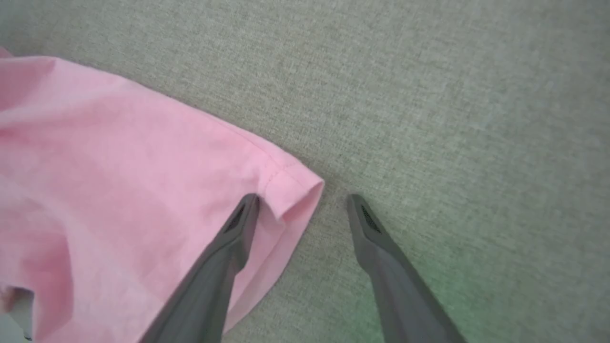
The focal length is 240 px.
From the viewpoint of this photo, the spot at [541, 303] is 0.081m away.
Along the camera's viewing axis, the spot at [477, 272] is 0.085m out.
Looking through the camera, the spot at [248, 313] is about 0.102m away.
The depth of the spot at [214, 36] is 0.114m.
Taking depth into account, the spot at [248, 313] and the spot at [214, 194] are 0.054m apart.
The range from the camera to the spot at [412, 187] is 0.091m.
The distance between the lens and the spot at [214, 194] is 0.102m.
